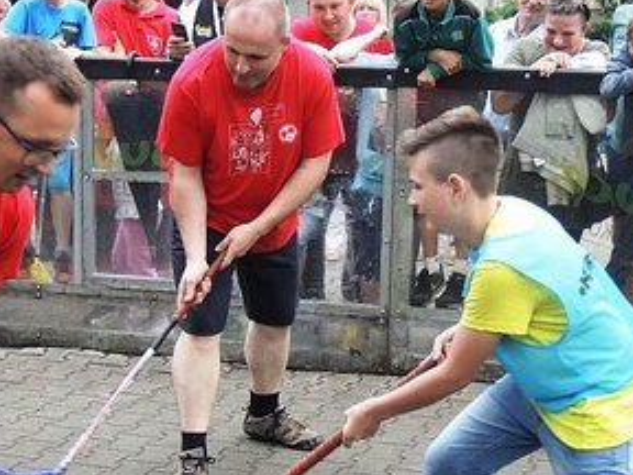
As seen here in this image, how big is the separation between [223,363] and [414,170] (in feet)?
12.7

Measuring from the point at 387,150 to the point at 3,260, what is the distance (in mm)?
4011

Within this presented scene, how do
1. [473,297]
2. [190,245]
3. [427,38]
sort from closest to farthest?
[473,297] → [190,245] → [427,38]

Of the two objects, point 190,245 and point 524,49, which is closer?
point 190,245

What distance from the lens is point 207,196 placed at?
21.5 feet

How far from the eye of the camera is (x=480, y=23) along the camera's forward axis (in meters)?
7.91

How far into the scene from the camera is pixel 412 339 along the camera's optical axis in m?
8.10

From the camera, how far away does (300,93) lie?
253 inches

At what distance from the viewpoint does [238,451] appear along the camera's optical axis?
688 cm

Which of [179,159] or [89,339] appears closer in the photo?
[179,159]

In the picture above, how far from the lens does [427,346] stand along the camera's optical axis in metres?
8.10

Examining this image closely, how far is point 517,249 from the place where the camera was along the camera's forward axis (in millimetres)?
4373

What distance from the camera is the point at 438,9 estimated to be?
787 cm

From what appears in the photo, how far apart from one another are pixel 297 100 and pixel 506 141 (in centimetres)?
174

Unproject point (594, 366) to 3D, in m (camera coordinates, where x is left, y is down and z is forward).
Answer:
(-0.72, 0.34, 4.46)

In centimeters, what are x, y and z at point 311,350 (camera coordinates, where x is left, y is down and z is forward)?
(3, 55, 820)

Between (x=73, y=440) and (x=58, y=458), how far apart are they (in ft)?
0.81

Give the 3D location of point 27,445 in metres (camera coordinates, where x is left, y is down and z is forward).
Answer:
(1.18, 0.85, 6.81)

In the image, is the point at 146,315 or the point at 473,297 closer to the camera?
the point at 473,297

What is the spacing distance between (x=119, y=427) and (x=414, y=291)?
168cm

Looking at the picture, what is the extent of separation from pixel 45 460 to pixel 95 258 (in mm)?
1920

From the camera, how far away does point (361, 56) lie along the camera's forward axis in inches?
333

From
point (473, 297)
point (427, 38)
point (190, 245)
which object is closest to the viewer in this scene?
point (473, 297)
